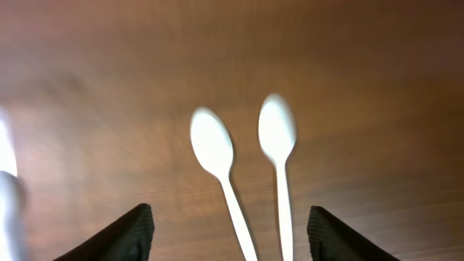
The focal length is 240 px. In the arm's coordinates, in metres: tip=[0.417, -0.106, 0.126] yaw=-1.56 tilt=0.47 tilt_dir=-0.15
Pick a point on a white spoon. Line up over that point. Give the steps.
White spoon: pixel (212, 143)
Going straight down, the gripper lands at: (219, 171)
Gap right in the picture ≈ -0.007 m
Gap up in the picture ≈ 0.026 m
Picture right, in the arm's axes = (cos(yaw), sin(yaw)) = (cos(-1.56), sin(-1.56)) = (0.011, -1.000)
Picture up, in the arm's axes = (-sin(yaw), cos(yaw)) = (1.000, 0.011)
Move = gap right · picture right + gap up · picture up = -0.007 · (0.011, -1.000) + 0.026 · (1.000, 0.011) = (0.026, 0.007) m
Target = tip + move = (0.417, -0.106) + (0.026, 0.007) = (0.443, -0.099) m
Length of the move = √(0.026² + 0.007²) = 0.027 m
Already lined up (within 0.02 m)? 0.027 ≥ 0.02, so no
